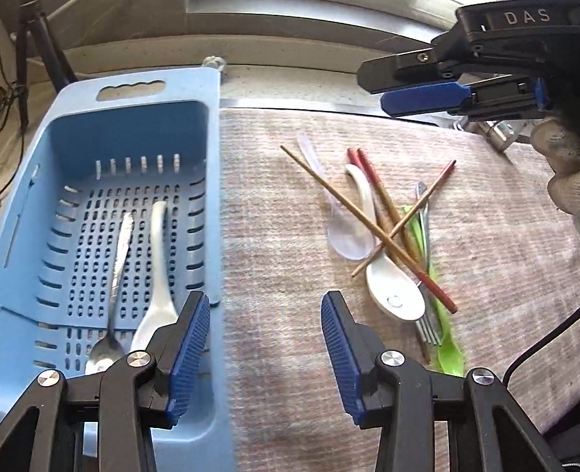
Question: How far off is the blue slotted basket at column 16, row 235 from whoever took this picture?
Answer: The depth is 17.8 cm.

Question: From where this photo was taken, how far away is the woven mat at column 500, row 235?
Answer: The woven mat at column 500, row 235 sits about 30.3 cm away.

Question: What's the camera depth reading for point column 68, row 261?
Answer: The depth is 23.3 cm.

